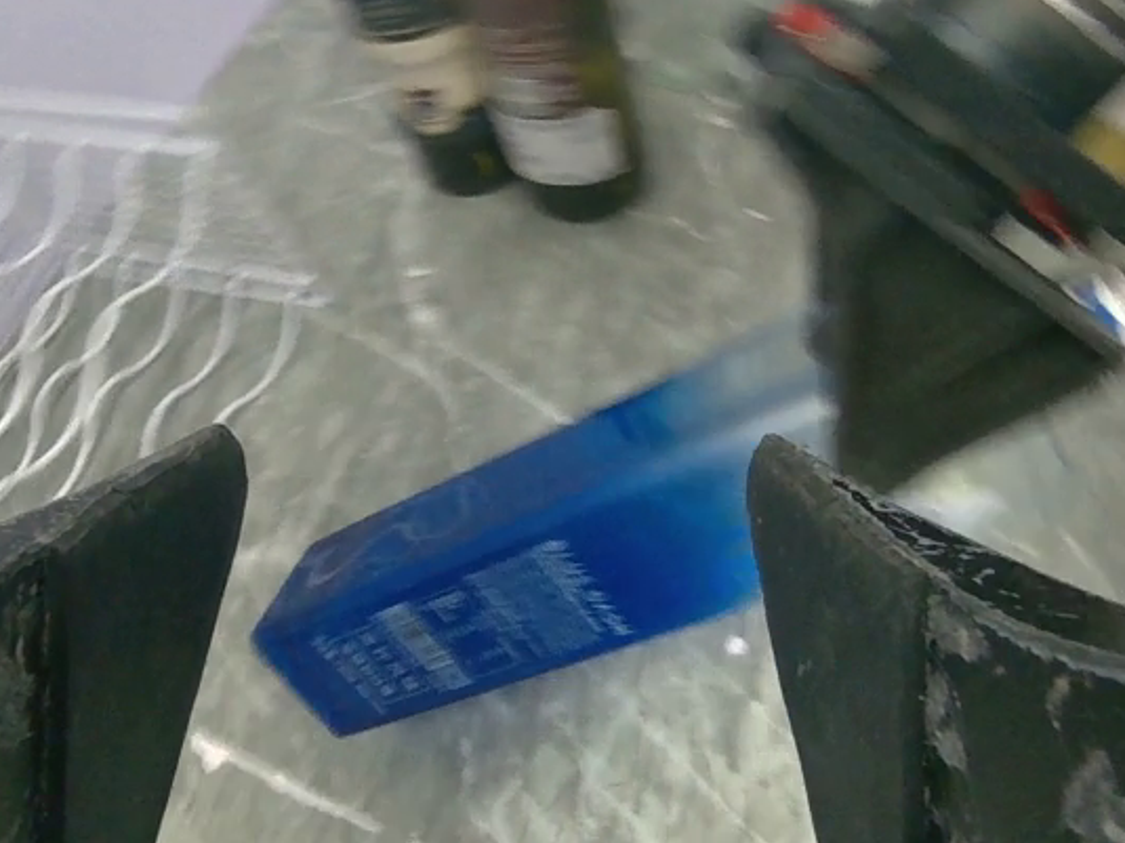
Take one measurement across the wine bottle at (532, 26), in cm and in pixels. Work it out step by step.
Physical size ≈ 5.8 cm
Edge pixels: (482, 39), (608, 8)
Size in pixels = √((608 - 482)² + (39 - 8)²) = 130 px
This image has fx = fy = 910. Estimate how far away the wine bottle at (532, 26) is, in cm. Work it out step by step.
Distance = focal length × physical size / size in pixels = 910 × 5.8 / 130 = 40.6 cm
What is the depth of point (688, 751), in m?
0.345
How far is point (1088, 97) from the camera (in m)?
0.190
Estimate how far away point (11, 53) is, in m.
0.541
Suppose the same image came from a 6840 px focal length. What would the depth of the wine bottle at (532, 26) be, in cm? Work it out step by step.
Distance = focal length × physical size / size in pixels = 6840 × 5.8 / 130 = 305.2 cm
